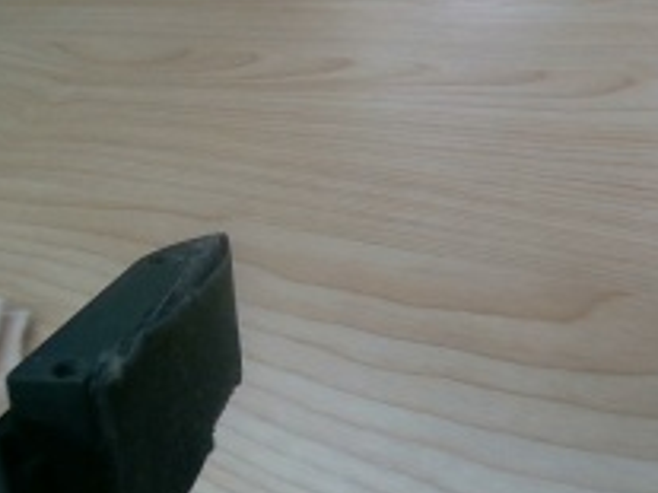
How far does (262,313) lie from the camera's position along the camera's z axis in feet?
0.692

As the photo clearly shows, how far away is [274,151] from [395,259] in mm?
81

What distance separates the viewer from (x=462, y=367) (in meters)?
0.175

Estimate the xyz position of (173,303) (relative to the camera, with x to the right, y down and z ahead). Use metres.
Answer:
(-0.017, 0.006, 0.082)

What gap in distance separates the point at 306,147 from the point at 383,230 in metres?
0.059

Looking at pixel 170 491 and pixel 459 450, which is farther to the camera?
pixel 459 450

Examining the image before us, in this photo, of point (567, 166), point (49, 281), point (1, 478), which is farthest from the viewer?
point (49, 281)

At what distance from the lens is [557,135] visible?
225mm

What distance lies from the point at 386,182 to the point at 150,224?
85 mm

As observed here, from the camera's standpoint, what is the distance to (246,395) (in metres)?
0.192

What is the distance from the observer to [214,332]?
9.1 cm

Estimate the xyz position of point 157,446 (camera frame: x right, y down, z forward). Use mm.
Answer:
(-18, 21, 77)

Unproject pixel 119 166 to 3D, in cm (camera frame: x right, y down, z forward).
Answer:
(-8.1, -3.2, 29.1)

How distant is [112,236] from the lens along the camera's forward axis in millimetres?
260

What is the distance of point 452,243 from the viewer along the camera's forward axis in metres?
0.206

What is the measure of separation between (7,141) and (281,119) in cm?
13.2

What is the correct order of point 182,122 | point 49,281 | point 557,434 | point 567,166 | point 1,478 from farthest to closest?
point 182,122, point 49,281, point 567,166, point 557,434, point 1,478

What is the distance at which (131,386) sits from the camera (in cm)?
7.2

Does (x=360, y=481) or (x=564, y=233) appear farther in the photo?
(x=564, y=233)

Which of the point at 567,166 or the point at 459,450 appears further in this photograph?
the point at 567,166

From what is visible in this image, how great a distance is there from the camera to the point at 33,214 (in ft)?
0.934

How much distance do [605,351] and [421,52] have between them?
165 millimetres

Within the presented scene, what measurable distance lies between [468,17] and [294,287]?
154 millimetres
